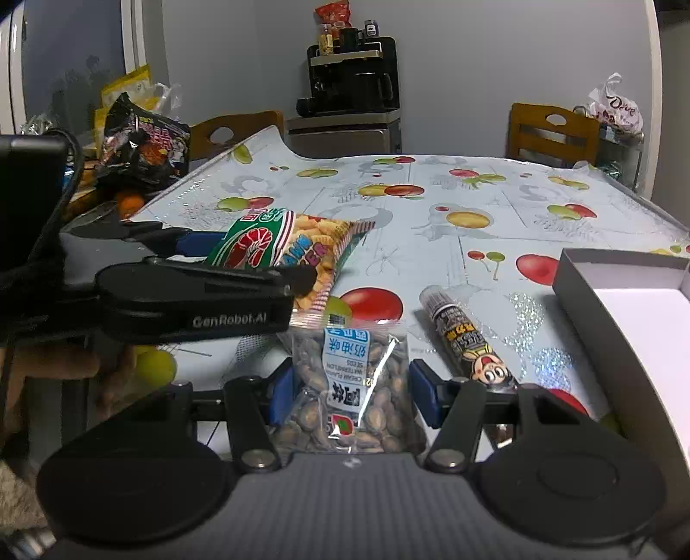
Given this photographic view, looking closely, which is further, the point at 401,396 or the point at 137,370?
the point at 137,370

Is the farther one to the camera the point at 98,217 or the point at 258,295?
the point at 98,217

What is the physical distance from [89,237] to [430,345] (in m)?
0.227

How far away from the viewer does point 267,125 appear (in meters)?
0.701

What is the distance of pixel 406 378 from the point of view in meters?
0.123

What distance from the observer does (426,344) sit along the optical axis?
0.687 feet

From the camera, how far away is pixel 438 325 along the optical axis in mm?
204

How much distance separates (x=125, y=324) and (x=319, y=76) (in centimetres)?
151.4

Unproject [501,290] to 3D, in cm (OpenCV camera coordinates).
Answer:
(12.6, 0.3, 25.0)

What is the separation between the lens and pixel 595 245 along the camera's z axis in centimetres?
30.0

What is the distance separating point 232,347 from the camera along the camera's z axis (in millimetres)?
222

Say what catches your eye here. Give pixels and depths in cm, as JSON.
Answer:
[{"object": "open grey box", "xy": [574, 280], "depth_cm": 19.3}, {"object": "dark tube-shaped snack", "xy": [468, 340], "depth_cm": 18.4}]

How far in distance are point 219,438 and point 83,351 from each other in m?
0.090

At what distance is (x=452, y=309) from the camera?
0.204 meters

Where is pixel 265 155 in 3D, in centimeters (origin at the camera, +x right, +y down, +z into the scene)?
(-19.1, -29.2, 64.8)

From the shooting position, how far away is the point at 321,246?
225mm

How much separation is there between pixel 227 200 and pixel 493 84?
1.302m

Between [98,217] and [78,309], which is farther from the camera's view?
[98,217]
